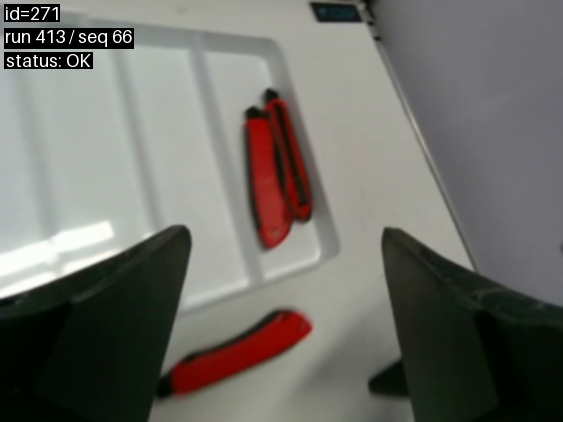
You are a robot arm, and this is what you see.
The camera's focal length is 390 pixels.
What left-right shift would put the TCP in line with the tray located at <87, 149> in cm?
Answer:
18 centimeters left.
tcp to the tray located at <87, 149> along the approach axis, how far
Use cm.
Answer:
About 15 centimeters, forward only.
